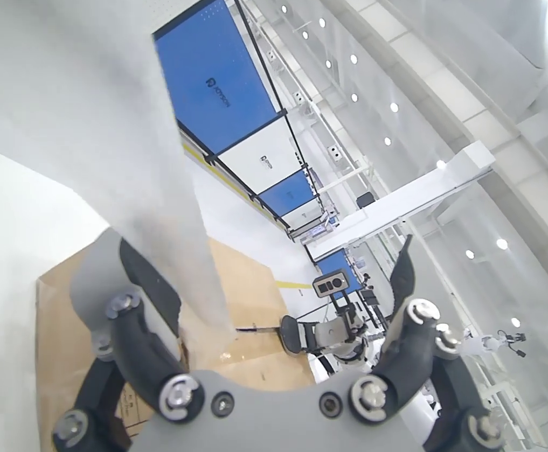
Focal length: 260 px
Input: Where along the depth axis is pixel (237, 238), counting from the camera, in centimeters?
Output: 286.6 centimeters.
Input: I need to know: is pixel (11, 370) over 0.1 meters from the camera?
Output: Yes.
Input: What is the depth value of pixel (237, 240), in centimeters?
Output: 284.9 centimeters.
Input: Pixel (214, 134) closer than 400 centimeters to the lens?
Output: Yes.
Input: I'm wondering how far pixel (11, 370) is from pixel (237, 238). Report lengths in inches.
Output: 104.7 inches.
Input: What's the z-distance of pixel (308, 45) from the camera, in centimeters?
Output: 768.0 centimeters.
